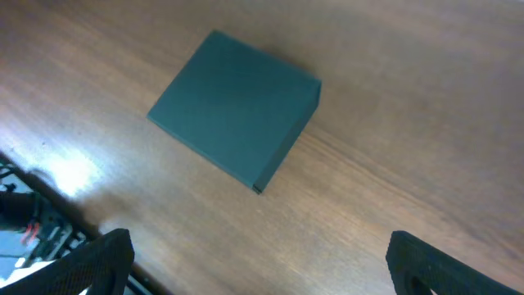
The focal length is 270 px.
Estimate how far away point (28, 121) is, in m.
0.551
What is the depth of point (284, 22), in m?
0.524
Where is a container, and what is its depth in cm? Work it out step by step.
Pixel: (233, 106)
Edges: (203, 156), (270, 55)
Size in pixels = sqrt((270 - 203)**2 + (156 - 55)**2) = 121 px
Actual size ~ 18.5 cm
Depth = focal length * actual size / size in pixels = 270 * 18.5 / 121 = 41.3 cm
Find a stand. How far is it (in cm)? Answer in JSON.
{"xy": [20, 214], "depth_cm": 42.1}
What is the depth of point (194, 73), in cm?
42.1
